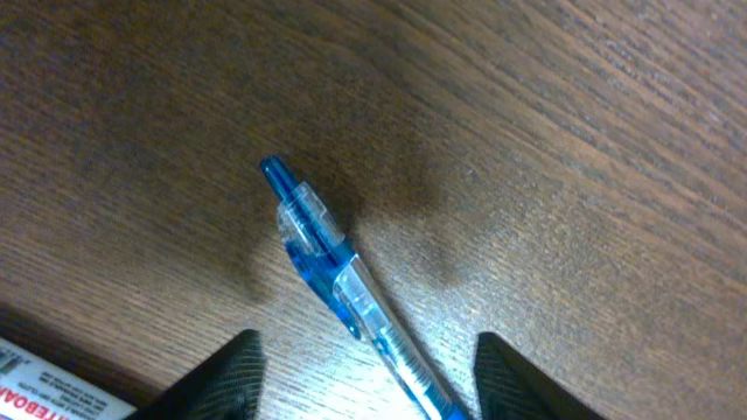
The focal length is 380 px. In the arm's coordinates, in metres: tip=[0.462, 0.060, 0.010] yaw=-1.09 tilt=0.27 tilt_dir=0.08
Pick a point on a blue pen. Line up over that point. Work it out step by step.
Blue pen: pixel (325, 258)
Spot straight below the gripper: (365, 329)
Gap right in the image ≈ -0.010 m
Gap up in the image ≈ 0.021 m
Image right, in the arm's axes = (cos(yaw), sin(yaw)) = (cos(-1.09), sin(-1.09)) = (0.462, -0.887)
Image up, in the arm's axes = (-sin(yaw), cos(yaw)) = (0.887, 0.462)
Move = gap right * image right + gap up * image up = -0.010 * (0.462, -0.887) + 0.021 * (0.887, 0.462) = (0.014, 0.019) m
Goal = tip + move = (0.462, 0.060) + (0.014, 0.019) = (0.476, 0.079) m
Distance to move = sqrt(0.014^2 + 0.019^2) = 0.024 m
Lined up already (within 0.02 m)? 0.024 >= 0.02, so no
